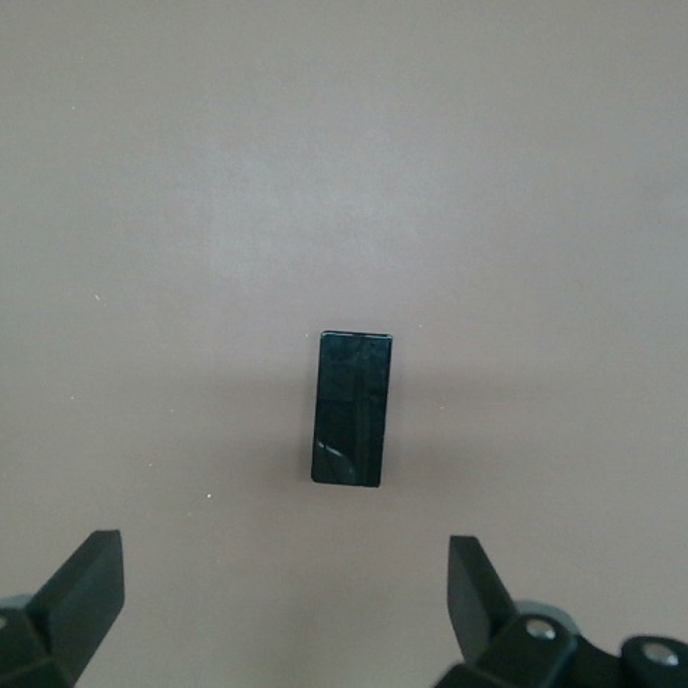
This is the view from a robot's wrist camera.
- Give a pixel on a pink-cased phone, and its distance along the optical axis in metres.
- Can't see any pink-cased phone.
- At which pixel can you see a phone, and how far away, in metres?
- column 353, row 407, 0.559 m
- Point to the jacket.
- No jacket visible.
